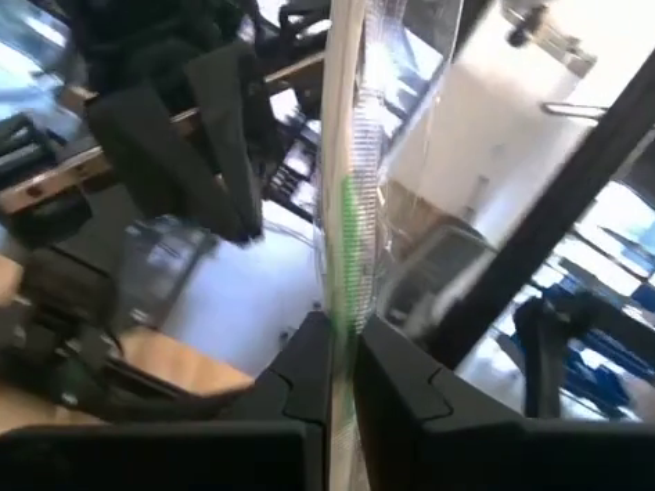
<question>For this image, determine the depth of pixel (468,122).</question>
<answer>4.10 metres</answer>
<question>how far away is pixel (571,62) from pixel (236,328)</question>
<answer>3.55 metres</answer>
<question>Find the distance between pixel (15,343) and pixel (465,231).</question>
<answer>2.17 metres</answer>
<question>So how far away from us is pixel (270,108) in this picture?</question>
<answer>0.20 metres</answer>
<question>Let me know how far beyond pixel (465,231) pixel (571,62) sits along the viewing direction.</question>
<answer>1.55 metres</answer>
